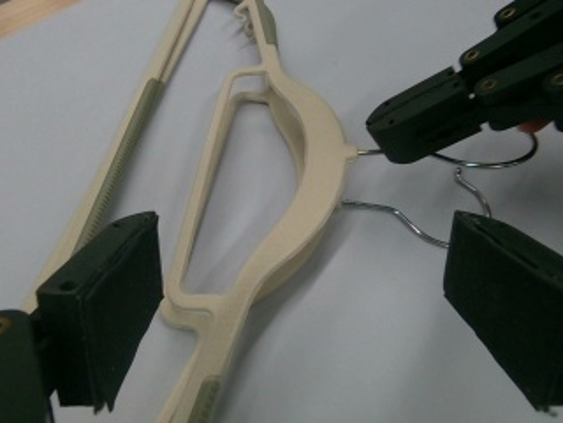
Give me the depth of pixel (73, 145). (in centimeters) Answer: Roughly 22.0 cm
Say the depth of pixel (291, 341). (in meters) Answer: Roughly 0.161 m
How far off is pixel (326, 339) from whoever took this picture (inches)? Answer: Roughly 6.4 in
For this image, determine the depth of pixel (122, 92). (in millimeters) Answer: Roughly 249 mm
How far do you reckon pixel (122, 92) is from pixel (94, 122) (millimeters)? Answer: Roughly 31 mm
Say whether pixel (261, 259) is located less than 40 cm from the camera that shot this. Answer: Yep
